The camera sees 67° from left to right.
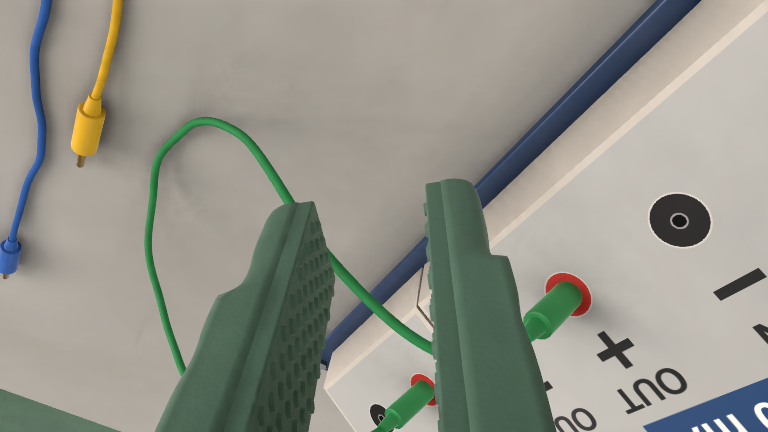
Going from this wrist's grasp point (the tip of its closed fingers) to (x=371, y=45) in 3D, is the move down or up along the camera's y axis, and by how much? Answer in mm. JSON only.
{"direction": "up", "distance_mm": 70}

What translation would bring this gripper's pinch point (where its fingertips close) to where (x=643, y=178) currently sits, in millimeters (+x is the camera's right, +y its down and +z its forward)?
(98, -11, 73)

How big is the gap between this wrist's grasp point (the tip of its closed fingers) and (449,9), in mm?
121

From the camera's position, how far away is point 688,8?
0.693 ft

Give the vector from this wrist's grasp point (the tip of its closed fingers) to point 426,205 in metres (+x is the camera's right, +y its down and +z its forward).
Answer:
(0.010, 0.001, -0.028)

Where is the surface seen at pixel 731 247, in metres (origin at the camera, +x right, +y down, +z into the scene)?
(0.123, 0.011, 0.207)

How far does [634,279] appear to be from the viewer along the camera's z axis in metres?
0.235

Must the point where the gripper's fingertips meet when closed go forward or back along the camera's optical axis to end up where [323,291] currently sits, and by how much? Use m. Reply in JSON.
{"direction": "back", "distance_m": 0.020}

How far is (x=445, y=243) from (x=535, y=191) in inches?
6.40

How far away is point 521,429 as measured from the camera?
6.6cm

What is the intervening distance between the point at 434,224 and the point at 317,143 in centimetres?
19.4

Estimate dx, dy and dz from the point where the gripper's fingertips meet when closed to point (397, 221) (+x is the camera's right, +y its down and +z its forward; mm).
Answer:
(8, 6, 181)

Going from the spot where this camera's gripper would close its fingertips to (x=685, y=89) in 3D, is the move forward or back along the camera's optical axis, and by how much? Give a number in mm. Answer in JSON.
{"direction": "forward", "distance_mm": 53}

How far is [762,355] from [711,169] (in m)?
0.072

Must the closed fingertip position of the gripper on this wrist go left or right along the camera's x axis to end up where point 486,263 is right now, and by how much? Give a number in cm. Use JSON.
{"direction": "right", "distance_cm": 1.8}

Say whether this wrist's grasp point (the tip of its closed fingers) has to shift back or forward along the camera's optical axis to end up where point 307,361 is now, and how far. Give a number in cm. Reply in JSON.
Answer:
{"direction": "back", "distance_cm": 4.2}

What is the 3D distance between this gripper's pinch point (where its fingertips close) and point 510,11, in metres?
0.124

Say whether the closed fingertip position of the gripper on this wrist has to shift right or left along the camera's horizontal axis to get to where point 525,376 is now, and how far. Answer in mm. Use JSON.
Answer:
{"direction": "right", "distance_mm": 19}

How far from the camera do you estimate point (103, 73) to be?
27.9 centimetres

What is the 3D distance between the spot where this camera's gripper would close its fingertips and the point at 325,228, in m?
0.199
